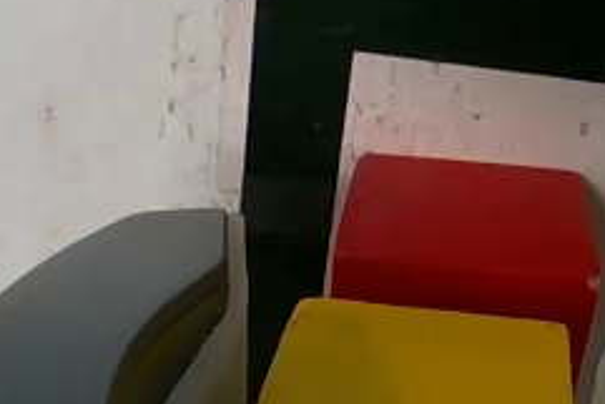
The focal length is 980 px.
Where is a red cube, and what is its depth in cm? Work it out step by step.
Position in the image: (438, 232)
Endpoints: (341, 216), (599, 280)
Size in the image = sqrt((599 - 341)**2 + (280 - 216)**2) = 266 px
Physical size ~ 4.1 cm
Depth = focal length * physical size / size in the image = 980 * 4.1 / 266 = 15.1 cm
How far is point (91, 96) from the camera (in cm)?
18.7
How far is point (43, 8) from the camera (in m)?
0.180
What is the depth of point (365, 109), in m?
0.177
